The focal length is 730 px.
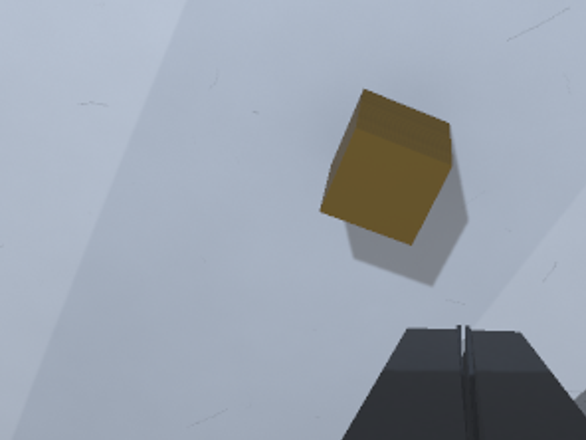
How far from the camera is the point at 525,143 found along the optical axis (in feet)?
0.683

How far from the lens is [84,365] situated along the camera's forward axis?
0.281 m

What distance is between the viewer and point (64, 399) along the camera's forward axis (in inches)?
11.47

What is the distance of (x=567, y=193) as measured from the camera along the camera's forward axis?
21.5cm

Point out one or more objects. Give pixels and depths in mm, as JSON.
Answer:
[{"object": "cube", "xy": [389, 167], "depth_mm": 189}]

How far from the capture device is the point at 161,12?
0.676 feet

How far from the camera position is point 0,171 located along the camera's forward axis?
24.2cm

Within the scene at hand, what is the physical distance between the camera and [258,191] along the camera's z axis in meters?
0.232
